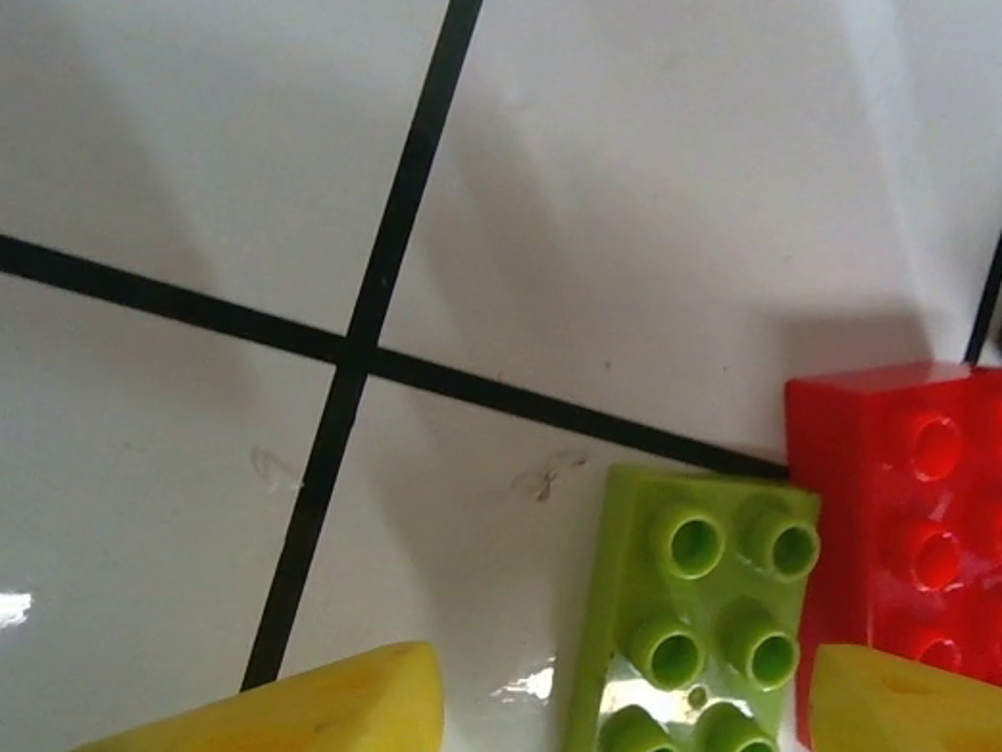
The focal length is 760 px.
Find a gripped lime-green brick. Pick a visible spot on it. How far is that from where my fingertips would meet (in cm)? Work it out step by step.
Where the fingertips would meet: pixel (623, 677), depth ~ 9.4 cm
Gripped lime-green brick: pixel (706, 558), depth ~ 10.5 cm
Forward = object depth - fingertip depth = 10.5 - 9.4 = 1.1 cm
Right of the fingertips ~ 1.2 cm
Down from the fingertips ~ -1.2 cm
Distance = sqrt(forward**2 + right**2 + down**2) = sqrt(1.1**2 + 1.2**2 + (-1.2)**2) = 2.0 cm
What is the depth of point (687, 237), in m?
0.112
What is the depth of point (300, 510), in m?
0.097
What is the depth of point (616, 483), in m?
0.109
